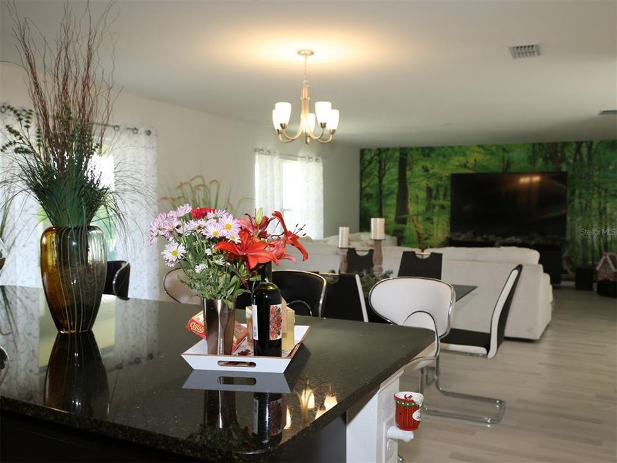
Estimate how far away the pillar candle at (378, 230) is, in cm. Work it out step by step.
Opposite edges: (378, 217), (378, 240)
Real size: about 14.9 cm
Apparent size = 240 - 217 = 23 px
Focal length: about 590 px
Distance from the camera = focal length * real size / apparent size = 590 * 14.9 / 23 = 382.2 cm
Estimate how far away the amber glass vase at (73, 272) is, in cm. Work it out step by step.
Opposite edges: (73, 227), (73, 333)
Real size: about 31.8 cm
Apparent size = 333 - 227 = 106 px
Distance from the camera = focal length * real size / apparent size = 590 * 31.8 / 106 = 177.0 cm
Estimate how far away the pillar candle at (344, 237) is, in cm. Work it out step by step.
Opposite edges: (344, 226), (343, 248)
Real size: about 15.2 cm
Apparent size = sqrt((344 - 343)^2 + (248 - 226)^2) = 22 px
Distance from the camera = focal length * real size / apparent size = 590 * 15.2 / 22 = 407.6 cm
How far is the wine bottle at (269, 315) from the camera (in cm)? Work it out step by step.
Opposite edges: (267, 263), (267, 356)
Real size: about 22.8 cm
Apparent size = 356 - 263 = 93 px
Distance from the camera = focal length * real size / apparent size = 590 * 22.8 / 93 = 144.6 cm
